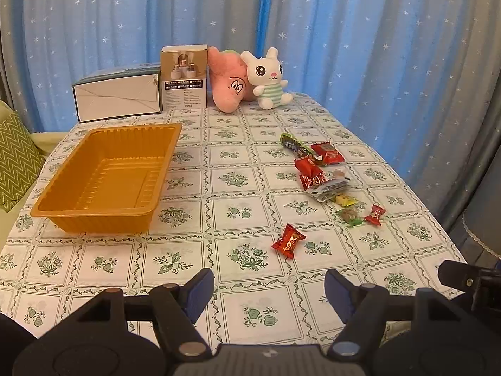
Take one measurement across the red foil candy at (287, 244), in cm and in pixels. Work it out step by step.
Physical span ≈ 3.9 cm
Edges: (281, 253), (297, 230)
Span in pixels = √((297 - 281)² + (253 - 230)²) = 28 px
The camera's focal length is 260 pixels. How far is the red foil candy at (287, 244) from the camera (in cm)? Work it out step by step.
Distance from the camera = focal length × physical span / span in pixels = 260 × 3.9 / 28 = 36.2 cm
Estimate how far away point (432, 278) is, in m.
0.34
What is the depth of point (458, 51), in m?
0.77
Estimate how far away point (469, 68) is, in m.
0.78
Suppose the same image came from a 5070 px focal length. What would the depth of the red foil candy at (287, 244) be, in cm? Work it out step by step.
Distance from the camera = focal length × physical span / span in pixels = 5070 × 3.9 / 28 = 706.2 cm
